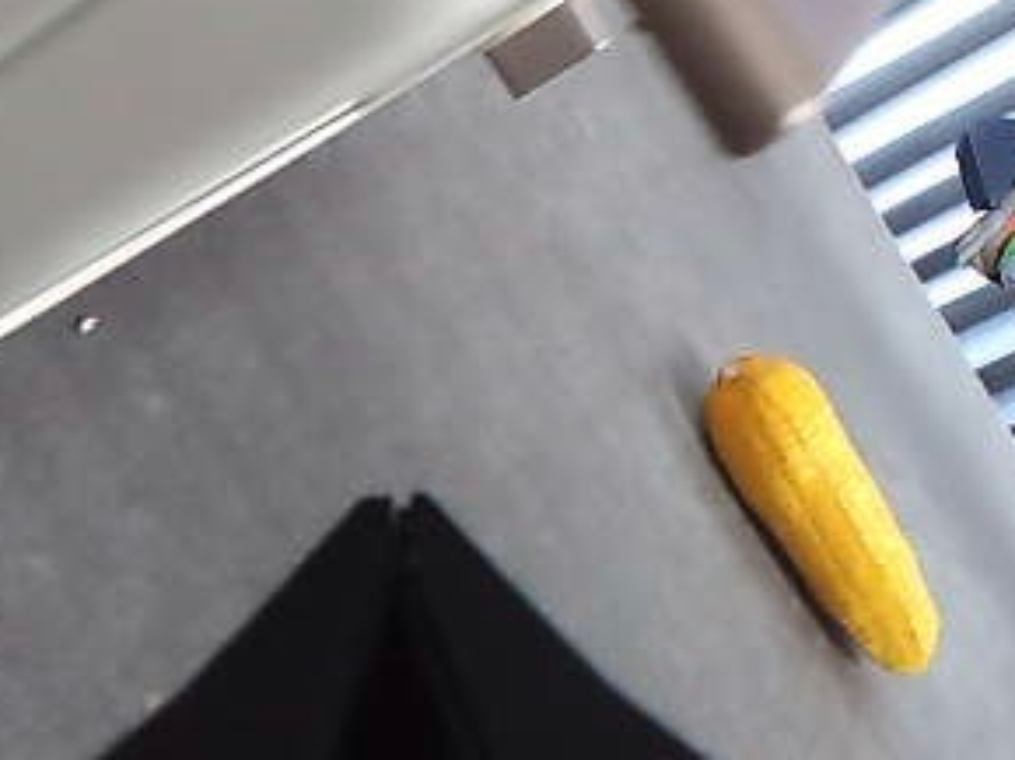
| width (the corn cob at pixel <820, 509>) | 1.8 inches |
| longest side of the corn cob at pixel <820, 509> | 5.3 inches |
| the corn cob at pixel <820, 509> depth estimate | 22.7 inches |
